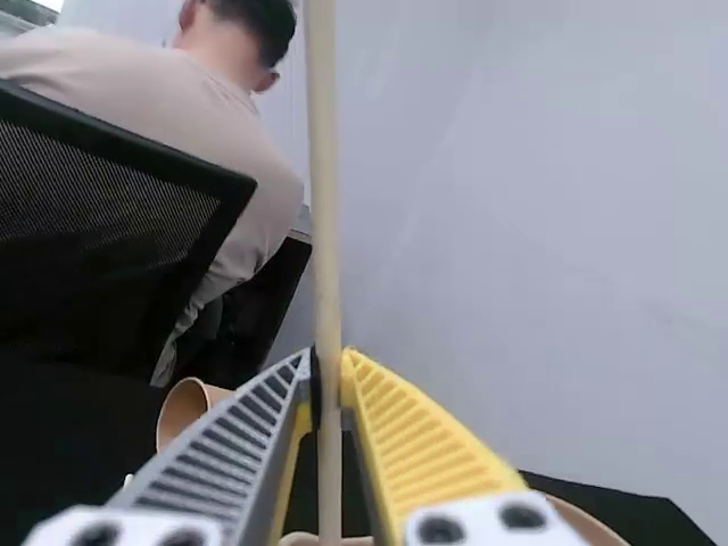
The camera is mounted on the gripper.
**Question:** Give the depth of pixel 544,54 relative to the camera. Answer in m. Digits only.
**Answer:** 1.102

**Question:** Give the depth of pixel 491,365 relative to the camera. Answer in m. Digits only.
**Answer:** 1.019

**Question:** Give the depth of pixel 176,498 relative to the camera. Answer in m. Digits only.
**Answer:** 0.079

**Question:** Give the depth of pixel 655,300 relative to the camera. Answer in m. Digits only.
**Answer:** 0.764

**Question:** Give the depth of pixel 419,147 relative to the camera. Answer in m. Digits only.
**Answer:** 1.455

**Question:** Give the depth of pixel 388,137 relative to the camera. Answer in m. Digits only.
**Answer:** 1.490

